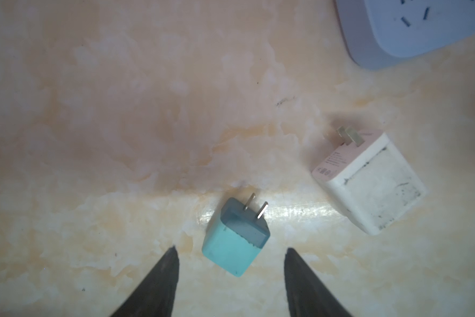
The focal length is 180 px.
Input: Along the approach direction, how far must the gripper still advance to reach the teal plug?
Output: Moving straight along its axis, the tool tip reaches the level of the teal plug after 1.4 inches.
